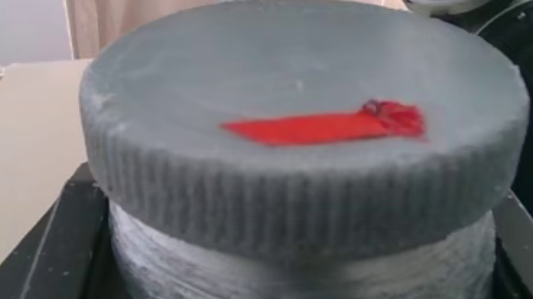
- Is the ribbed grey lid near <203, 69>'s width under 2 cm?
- No
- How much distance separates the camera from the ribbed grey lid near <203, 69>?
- Depth: 6.6 cm.
